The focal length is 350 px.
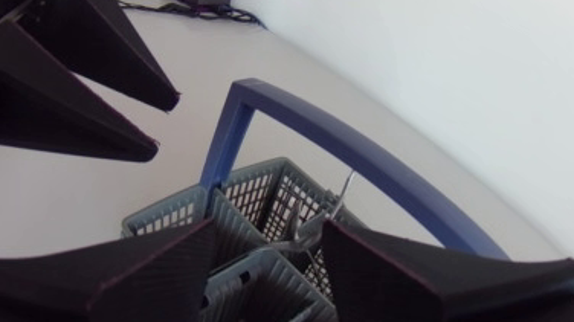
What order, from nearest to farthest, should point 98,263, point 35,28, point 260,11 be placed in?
point 98,263
point 35,28
point 260,11

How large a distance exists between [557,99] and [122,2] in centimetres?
104.9

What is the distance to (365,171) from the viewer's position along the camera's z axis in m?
0.141

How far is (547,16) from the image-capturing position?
0.440 m

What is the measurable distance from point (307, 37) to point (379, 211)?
21.03 inches

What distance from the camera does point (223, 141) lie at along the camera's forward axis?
0.212 metres

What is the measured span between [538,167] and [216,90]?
61.0 centimetres

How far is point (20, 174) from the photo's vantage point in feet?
1.041

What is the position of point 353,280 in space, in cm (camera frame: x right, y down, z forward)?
(2.1, 3.7, 10.3)

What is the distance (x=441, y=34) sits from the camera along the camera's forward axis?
23.57 inches

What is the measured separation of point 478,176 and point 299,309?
1.834ft

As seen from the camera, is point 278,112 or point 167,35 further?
point 167,35

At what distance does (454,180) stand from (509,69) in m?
0.231

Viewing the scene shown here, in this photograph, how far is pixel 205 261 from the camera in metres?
0.120

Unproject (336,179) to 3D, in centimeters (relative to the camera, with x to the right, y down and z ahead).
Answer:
(7.0, 2.6, 48.6)

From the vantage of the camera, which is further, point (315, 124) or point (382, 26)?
point (382, 26)

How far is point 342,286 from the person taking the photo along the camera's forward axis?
0.110 m

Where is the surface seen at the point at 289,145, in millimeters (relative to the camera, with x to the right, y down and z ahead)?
(3, -23, 515)

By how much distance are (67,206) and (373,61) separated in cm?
64.8

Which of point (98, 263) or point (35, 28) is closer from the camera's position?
point (98, 263)

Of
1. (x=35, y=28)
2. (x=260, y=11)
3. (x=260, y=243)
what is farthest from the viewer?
(x=260, y=11)

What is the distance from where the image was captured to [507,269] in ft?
0.198

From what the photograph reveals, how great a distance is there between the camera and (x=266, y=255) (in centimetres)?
22.0
